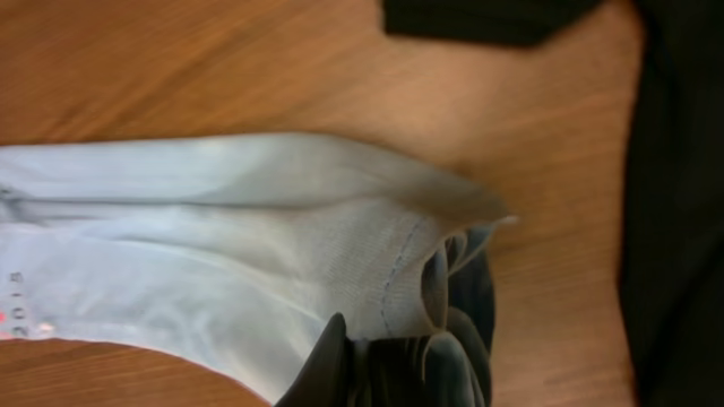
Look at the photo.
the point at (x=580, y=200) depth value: 21.7 centimeters
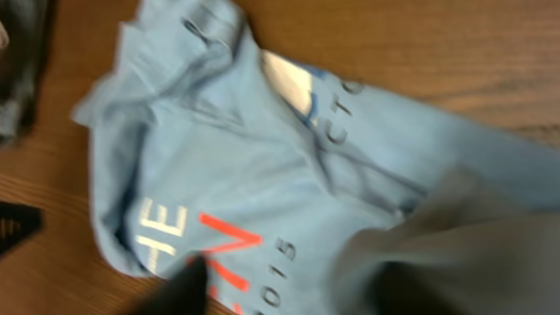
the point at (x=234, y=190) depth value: 25.2 centimeters
